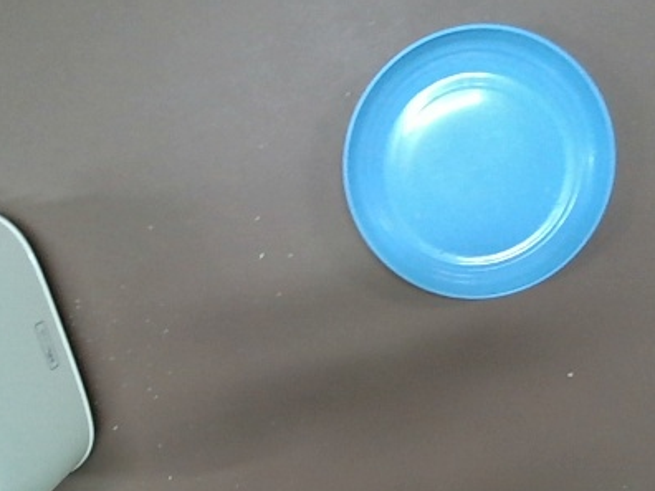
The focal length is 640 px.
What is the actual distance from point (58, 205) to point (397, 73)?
0.938 feet

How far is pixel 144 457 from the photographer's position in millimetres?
551

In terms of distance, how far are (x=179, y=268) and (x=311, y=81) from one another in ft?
0.593

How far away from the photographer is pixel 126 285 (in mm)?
529

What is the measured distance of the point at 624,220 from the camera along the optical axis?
0.493 m

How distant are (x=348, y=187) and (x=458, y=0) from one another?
160 millimetres

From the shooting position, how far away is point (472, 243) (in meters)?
0.496

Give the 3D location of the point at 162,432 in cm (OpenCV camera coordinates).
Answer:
(-14.1, 16.1, 54.6)

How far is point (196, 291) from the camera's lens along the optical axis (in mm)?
526

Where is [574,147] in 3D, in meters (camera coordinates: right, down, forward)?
(0.186, -0.073, 0.477)

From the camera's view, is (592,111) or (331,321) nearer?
(592,111)

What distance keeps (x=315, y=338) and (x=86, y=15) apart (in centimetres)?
30.2

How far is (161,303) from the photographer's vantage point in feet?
1.737

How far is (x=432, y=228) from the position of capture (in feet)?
1.629

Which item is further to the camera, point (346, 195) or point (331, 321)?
point (331, 321)

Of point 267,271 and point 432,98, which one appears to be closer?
point 432,98

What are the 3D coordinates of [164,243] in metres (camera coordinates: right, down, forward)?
(-0.130, -0.001, 0.522)

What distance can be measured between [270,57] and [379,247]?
165mm

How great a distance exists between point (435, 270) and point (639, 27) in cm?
23.4

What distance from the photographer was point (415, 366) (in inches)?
20.52

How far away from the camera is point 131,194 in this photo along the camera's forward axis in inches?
20.40
